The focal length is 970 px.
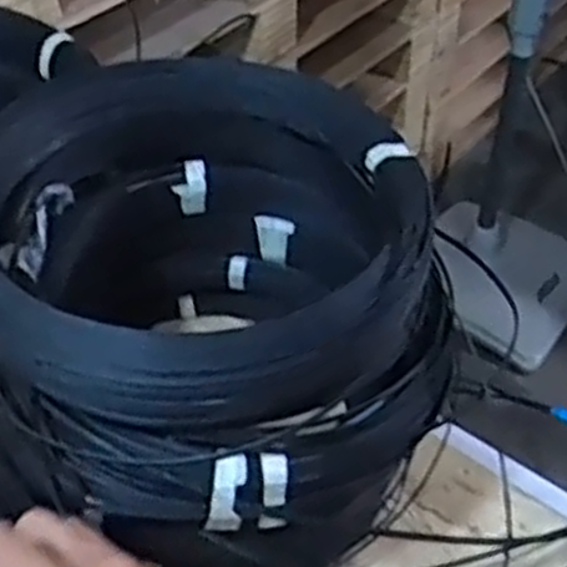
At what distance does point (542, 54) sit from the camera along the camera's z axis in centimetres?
261.0

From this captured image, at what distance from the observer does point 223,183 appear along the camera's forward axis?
798mm

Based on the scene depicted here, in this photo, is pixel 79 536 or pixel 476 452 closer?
pixel 79 536

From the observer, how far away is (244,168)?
2.574 feet

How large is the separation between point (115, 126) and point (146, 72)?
0.050 metres

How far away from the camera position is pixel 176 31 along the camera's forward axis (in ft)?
4.384

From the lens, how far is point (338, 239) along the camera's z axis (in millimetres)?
776

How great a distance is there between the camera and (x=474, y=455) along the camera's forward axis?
0.786 meters

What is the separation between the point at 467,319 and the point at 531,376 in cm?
16.1

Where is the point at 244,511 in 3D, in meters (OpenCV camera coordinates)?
(-0.022, 0.133, 0.583)

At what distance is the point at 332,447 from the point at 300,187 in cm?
25.7

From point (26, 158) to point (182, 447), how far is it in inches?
9.54

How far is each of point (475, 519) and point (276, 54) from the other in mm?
926

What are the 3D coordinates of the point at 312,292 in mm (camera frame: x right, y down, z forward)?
(25, 7, 819)

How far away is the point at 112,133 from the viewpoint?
77.9cm

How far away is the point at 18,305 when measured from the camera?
566mm

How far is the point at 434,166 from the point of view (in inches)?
87.12

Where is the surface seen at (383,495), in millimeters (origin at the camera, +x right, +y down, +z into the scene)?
(78, 163, 762)

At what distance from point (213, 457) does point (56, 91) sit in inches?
13.92
